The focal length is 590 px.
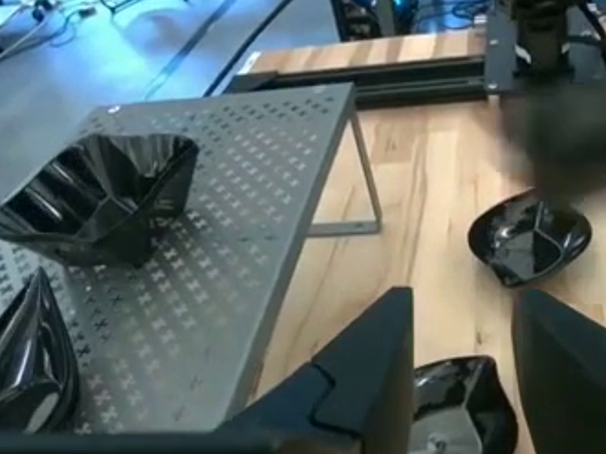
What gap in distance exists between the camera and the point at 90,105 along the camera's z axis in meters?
2.893

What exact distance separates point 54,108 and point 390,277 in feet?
9.322

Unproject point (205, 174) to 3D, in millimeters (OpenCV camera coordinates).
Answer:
(-59, -33, 390)

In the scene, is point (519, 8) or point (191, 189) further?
point (519, 8)

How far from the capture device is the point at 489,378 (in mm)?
343

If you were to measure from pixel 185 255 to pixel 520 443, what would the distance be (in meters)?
0.219

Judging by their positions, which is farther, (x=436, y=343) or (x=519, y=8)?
(x=519, y=8)

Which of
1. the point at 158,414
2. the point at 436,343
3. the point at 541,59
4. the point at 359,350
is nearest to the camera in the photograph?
the point at 359,350

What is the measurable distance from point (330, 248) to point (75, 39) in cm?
362.2

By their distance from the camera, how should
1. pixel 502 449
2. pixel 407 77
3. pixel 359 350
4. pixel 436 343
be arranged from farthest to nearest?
pixel 407 77, pixel 436 343, pixel 502 449, pixel 359 350

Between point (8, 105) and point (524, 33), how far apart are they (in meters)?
3.050

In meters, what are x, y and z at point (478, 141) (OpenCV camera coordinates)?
(0.175, -0.085, 0.571)

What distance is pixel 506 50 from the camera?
595 millimetres

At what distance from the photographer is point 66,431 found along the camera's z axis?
0.863ft

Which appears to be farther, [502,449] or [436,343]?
[436,343]

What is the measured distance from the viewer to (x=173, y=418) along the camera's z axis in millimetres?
252

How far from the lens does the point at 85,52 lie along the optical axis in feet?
11.374

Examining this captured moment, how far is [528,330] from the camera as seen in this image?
0.295 ft

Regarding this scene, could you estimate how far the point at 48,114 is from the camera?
2.932 m

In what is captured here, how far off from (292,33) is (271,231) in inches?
111.51

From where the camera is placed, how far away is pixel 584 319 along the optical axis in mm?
85

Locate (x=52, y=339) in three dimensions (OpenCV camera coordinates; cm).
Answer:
(-10.5, 4.8, 27.7)

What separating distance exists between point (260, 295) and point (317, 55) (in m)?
0.588
